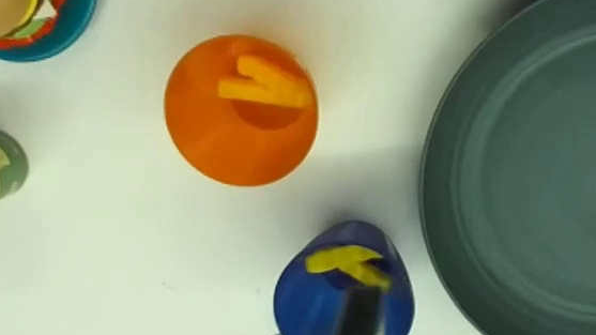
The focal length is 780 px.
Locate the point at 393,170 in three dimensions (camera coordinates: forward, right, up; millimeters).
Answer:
(492, 60, -2)

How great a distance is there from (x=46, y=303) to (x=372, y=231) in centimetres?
22.4

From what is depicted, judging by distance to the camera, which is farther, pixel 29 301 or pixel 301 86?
pixel 29 301

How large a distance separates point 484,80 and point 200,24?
171 mm

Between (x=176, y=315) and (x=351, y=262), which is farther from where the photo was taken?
(x=176, y=315)

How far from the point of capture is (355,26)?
47.3cm

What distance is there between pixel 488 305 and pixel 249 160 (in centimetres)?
17.4

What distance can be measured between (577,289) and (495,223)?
0.073 metres

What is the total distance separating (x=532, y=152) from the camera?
1.540ft

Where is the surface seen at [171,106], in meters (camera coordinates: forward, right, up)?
(0.427, -0.063, 0.031)

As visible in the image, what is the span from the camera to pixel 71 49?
50.3 cm

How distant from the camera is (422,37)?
0.469 metres

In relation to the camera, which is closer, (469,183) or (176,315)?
(469,183)

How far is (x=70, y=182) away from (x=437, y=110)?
238 millimetres

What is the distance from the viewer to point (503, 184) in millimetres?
476

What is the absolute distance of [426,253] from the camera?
0.503m

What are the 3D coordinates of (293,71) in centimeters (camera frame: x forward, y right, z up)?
(45.9, -0.1, 5.5)

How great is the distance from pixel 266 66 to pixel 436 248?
0.145m

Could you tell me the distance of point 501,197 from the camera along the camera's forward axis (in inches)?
18.82

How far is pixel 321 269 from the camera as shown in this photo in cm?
43.7

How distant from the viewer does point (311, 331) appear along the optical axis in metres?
0.437
